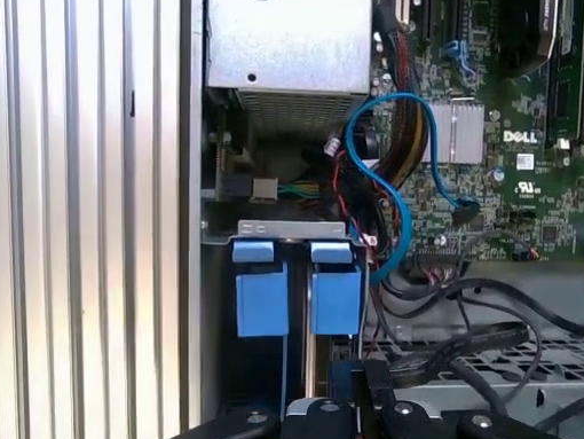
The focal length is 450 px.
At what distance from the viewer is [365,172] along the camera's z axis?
233 mm

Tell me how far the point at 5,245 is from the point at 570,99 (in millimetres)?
414

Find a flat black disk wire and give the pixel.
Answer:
(487,338)

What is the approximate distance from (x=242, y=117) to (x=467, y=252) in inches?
7.89

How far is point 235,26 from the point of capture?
175mm

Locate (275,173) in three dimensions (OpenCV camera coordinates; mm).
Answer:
(-11, -32, 320)

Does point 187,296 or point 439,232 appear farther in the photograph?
point 439,232

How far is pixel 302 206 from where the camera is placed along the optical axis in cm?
26.1

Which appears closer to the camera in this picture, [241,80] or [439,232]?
[241,80]

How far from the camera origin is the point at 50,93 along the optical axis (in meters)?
0.34

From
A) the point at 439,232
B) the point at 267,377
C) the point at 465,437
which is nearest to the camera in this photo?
the point at 465,437

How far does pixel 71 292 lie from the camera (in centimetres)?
34.4

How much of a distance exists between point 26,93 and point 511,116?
1.146ft

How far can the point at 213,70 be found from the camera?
0.17 meters

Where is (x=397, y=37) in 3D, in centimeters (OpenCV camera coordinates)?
(5.9, -10.0, 25.0)

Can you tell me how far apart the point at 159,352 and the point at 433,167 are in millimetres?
245

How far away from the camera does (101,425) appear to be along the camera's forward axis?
0.35m

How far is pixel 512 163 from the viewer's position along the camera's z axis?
0.32 m
